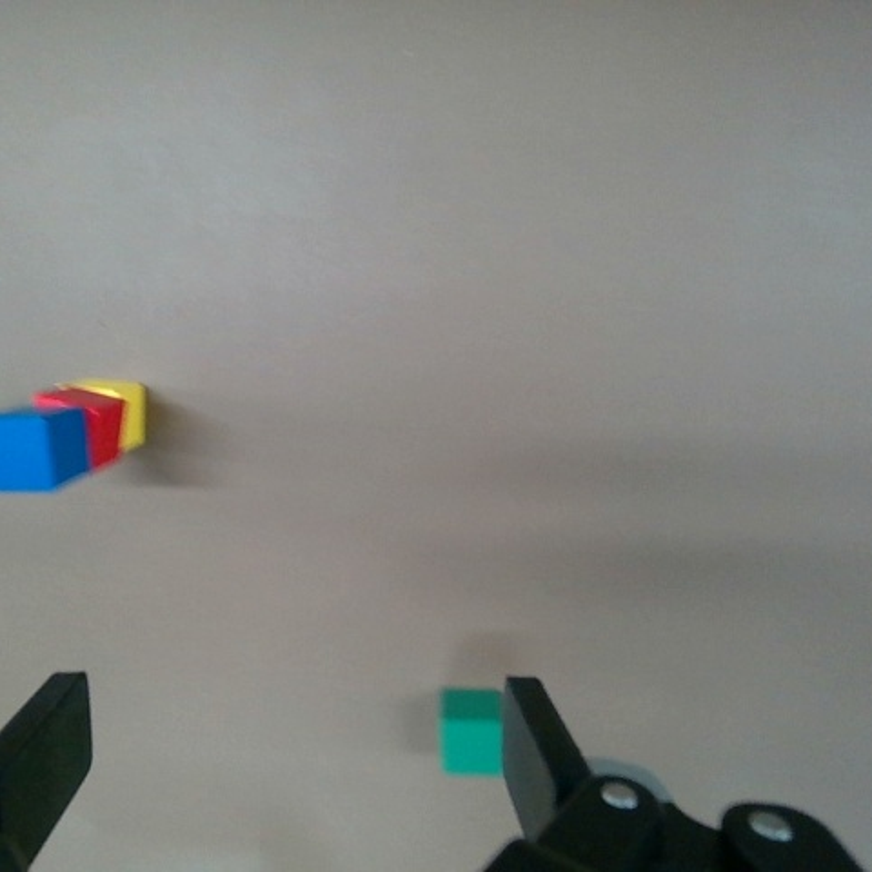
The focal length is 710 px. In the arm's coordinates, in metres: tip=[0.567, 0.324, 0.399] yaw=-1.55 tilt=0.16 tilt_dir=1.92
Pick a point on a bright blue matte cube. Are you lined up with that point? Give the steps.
Bright blue matte cube: at (33, 449)
Where the gripper would land: (410, 429)
Error right in the image ≈ -0.225 m
Error up in the image ≈ 0.010 m, ignoring height (the point only appears below the landing spot because of the viewpoint)
Image right, in the arm's axes = (cos(yaw), sin(yaw)) = (cos(-1.55), sin(-1.55)) = (0.021, -1.000)
Image up, in the arm's axes = (-sin(yaw), cos(yaw)) = (1.000, 0.021)
Move = error right × image right + error up × image up = -0.225 × (0.021, -1.000) + 0.010 × (1.000, 0.021) = (0.005, 0.225) m
Target = tip + move = (0.567, 0.324) + (0.005, 0.225) = (0.572, 0.549) m
Distance to move = √(0.005² + 0.225²) = 0.225 m
Lined up (within 0.02 m)? 0.225 ≥ 0.02, so no
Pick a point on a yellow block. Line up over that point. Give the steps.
Yellow block: at (131, 391)
Where the gripper would land: (410, 429)
Error right in the image ≈ -0.220 m
Error up in the image ≈ 0.033 m
Image right, in the arm's axes = (cos(yaw), sin(yaw)) = (cos(-1.55), sin(-1.55)) = (0.021, -1.000)
Image up, in the arm's axes = (-sin(yaw), cos(yaw)) = (1.000, 0.021)
Move = error right × image right + error up × image up = -0.220 × (0.021, -1.000) + 0.033 × (1.000, 0.021) = (0.028, 0.221) m
Target = tip + move = (0.567, 0.324) + (0.028, 0.221) = (0.595, 0.545) m
Distance to move = √(0.028² + 0.221²) = 0.223 m
Already lined up (within 0.02 m)? 0.223 ≥ 0.02, so no
